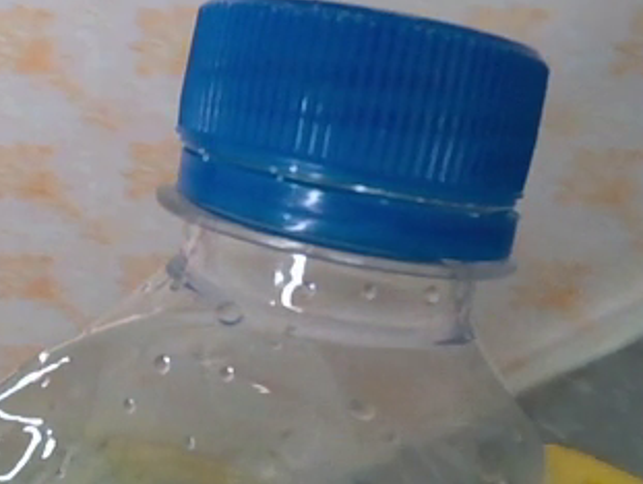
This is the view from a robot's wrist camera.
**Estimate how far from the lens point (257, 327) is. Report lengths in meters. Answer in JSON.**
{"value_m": 0.072}

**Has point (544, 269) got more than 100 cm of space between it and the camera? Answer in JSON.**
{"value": false}

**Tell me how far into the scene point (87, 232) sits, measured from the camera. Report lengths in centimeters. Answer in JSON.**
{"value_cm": 54.9}

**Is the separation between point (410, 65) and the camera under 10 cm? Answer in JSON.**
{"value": true}

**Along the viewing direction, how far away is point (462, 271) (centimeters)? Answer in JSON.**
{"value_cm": 7.6}

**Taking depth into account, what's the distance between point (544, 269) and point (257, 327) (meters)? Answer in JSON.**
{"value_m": 0.538}

